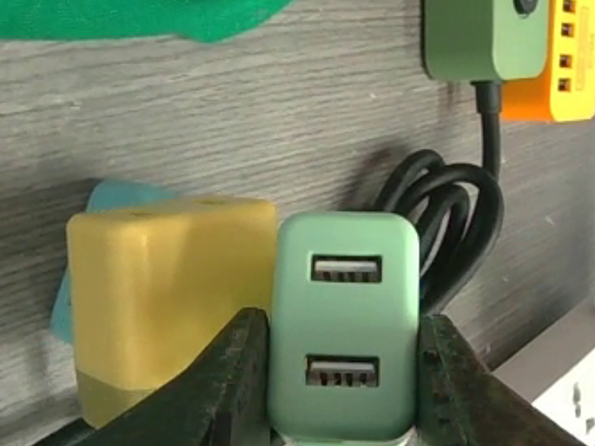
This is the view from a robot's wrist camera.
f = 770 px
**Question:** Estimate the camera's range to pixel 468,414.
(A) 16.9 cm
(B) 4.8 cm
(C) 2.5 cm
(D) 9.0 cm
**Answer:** (D)

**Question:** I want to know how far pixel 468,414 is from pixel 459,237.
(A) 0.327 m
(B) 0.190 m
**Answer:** (B)

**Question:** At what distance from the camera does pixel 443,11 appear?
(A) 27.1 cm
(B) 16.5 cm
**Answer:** (A)

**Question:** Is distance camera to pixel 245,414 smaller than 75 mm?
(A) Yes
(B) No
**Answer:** (B)

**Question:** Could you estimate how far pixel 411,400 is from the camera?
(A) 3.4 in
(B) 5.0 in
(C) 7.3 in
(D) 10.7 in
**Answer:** (B)

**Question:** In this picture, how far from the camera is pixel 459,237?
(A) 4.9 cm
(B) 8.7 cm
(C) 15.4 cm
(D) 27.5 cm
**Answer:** (D)

